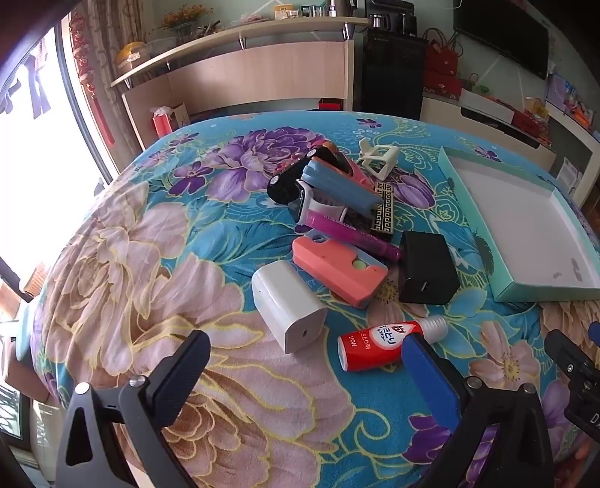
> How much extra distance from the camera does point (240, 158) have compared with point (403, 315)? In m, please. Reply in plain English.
Relative to the camera, point (240, 158) is deeper than point (403, 315) by 0.139 m.
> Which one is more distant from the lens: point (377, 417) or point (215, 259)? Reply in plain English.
Comparing point (215, 259) and point (377, 417), the more distant object is point (215, 259).
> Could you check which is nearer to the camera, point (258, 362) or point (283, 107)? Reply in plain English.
Of the two, point (258, 362) and point (283, 107), the one nearest the camera is point (258, 362).
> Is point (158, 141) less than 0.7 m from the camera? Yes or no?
yes
